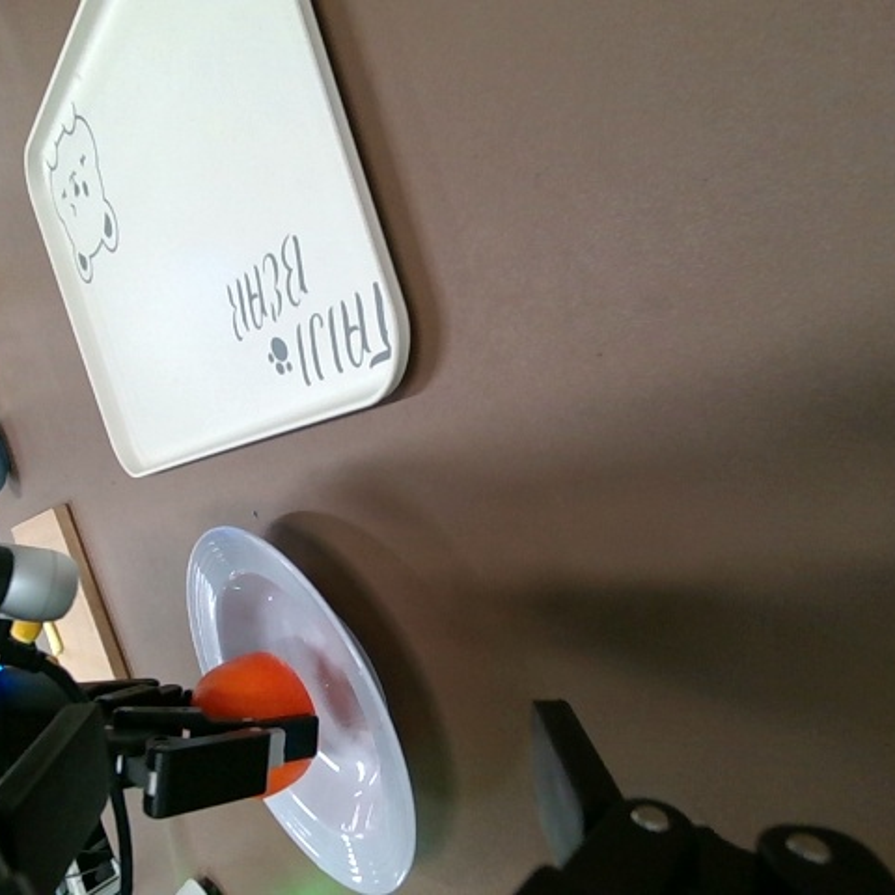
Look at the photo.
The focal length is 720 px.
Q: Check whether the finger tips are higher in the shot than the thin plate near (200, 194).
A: no
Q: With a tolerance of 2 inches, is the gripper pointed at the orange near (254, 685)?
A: no
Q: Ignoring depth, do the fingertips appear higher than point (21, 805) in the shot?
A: yes
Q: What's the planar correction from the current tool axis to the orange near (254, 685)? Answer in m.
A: left 0.049 meters; down 0.093 meters
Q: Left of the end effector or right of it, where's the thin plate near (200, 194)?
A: left
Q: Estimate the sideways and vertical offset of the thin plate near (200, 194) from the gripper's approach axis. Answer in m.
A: left 0.076 meters; up 0.169 meters
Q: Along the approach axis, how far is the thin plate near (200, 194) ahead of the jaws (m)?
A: 0.240 meters
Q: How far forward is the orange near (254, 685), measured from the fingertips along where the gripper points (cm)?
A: 21.8 centimeters
